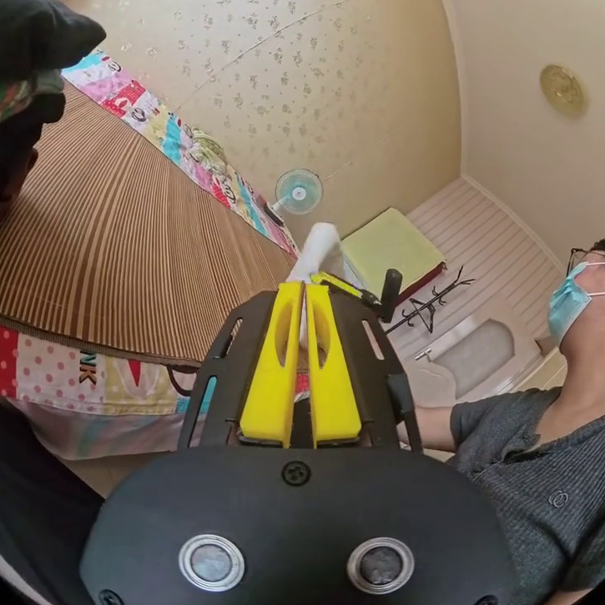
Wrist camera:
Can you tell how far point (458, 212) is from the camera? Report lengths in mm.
2983 millimeters.
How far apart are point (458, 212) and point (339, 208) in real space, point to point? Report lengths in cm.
197.3 centimeters.
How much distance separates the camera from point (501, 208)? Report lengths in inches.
104.8 inches.
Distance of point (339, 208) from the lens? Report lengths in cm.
276.3 centimeters.
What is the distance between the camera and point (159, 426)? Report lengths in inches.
13.8 inches.
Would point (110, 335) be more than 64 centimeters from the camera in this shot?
No.
